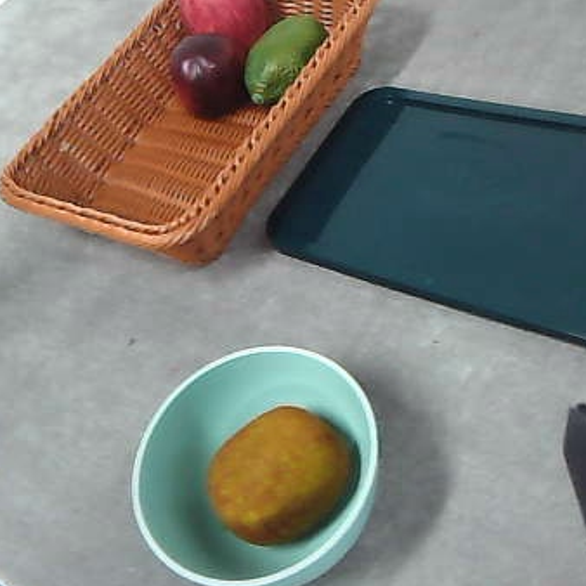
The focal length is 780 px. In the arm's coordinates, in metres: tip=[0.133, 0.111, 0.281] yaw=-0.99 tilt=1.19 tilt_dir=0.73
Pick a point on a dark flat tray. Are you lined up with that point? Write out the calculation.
Dark flat tray: at (522, 214)
Spot straight below the gripper: below the image
Gap right in the image ≈ 0.070 m
Gap up in the image ≈ 0.283 m
Image right, in the arm's axes = (cos(yaw), sin(yaw)) = (cos(-0.99), sin(-0.99)) = (0.549, -0.836)
Image up, in the arm's axes = (-sin(yaw), cos(yaw)) = (0.836, 0.549)
Move = gap right × image right + gap up × image up = 0.070 × (0.549, -0.836) + 0.283 × (0.836, 0.549) = (0.275, 0.097) m
New position = tip + move = (0.133, 0.111) + (0.275, 0.097) = (0.408, 0.208) m
Distance to move = √(0.275² + 0.097²) = 0.292 m
Lined up (within 0.02 m)? 0.292 ≥ 0.02, so no
